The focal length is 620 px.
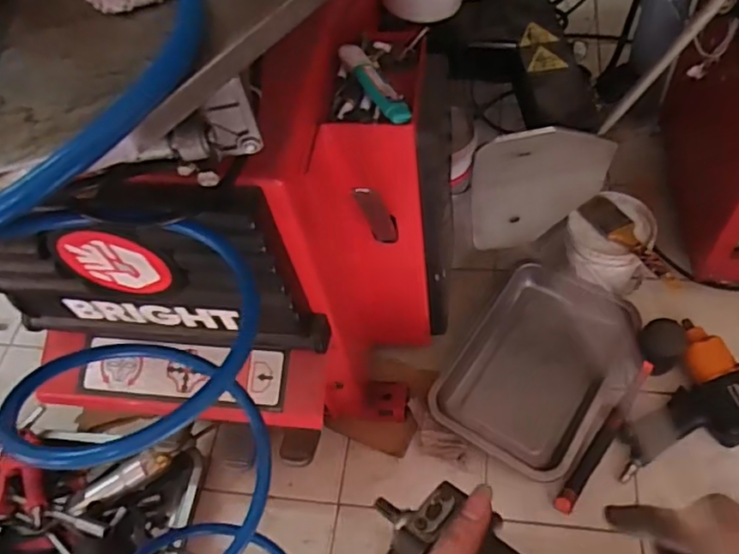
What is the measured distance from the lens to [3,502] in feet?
2.779

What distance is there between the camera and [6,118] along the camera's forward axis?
0.283 meters

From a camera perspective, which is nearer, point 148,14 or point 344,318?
point 148,14

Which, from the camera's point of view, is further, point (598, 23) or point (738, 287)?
point (598, 23)

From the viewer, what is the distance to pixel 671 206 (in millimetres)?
1035

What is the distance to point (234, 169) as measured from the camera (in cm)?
45.3

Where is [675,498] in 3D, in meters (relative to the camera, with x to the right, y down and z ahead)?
(0.410, 0.298, 0.804)

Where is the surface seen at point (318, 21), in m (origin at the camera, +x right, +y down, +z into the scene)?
(-0.047, -0.237, 0.576)

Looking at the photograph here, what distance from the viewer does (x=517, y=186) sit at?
2.399ft

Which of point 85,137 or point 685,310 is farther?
point 685,310

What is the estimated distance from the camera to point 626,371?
2.870ft

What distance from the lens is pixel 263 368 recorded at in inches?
27.38

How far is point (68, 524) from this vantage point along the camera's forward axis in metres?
0.806

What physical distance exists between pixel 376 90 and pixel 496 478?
55.5cm

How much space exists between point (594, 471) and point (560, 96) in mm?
502

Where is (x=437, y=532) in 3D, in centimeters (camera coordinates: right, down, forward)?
(3.7, 13.8, 33.1)

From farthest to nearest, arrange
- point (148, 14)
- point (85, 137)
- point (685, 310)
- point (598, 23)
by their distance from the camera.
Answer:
point (598, 23) > point (685, 310) > point (148, 14) > point (85, 137)

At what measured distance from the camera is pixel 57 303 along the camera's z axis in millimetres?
682

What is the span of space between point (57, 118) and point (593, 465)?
30.72 inches

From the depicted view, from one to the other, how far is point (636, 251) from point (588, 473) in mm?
318

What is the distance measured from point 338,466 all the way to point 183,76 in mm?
708

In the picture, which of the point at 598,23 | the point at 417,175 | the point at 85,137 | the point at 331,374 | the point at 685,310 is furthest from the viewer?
the point at 598,23

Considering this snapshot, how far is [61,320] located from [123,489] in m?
0.268
